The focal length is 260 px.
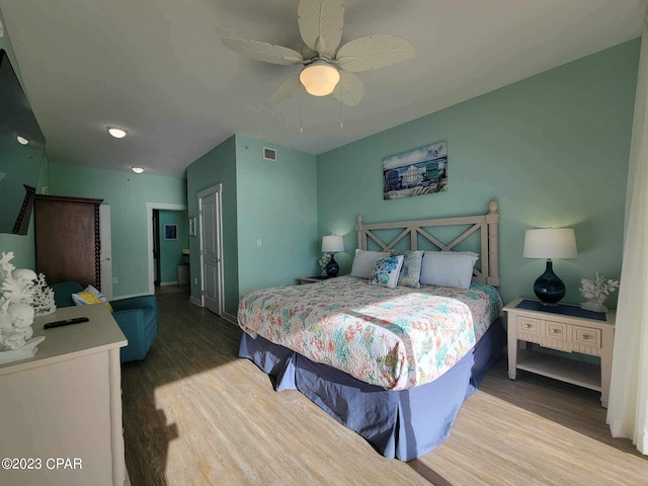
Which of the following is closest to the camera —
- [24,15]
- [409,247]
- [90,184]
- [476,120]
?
[24,15]

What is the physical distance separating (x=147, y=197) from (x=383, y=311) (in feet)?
20.1

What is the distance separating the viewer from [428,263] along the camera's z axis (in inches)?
117

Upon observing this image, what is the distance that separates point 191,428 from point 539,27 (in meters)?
3.78

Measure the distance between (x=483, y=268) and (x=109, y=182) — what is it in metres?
6.89

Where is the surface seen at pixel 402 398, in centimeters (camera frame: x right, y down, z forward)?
(46, 90, 153)

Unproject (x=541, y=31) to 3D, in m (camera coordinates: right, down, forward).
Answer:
(1.64, -1.60, 1.99)

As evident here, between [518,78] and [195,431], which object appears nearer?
[195,431]

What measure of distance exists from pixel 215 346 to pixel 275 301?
1311mm

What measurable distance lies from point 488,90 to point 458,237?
160 centimetres

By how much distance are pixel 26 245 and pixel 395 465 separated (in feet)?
12.4

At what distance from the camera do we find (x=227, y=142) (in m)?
4.01

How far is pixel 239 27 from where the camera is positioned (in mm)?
1884

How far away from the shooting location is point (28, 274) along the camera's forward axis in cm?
122

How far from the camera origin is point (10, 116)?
1310 millimetres

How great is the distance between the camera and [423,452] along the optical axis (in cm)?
153

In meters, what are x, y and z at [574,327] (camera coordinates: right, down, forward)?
(1.89, 0.64, 1.98)

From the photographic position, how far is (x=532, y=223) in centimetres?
261

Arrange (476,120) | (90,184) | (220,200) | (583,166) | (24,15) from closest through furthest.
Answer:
(24,15), (583,166), (476,120), (220,200), (90,184)

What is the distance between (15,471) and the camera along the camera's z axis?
0.95 metres

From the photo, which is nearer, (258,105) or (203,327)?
(258,105)

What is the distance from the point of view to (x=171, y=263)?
776 centimetres

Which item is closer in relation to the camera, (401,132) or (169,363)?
(169,363)
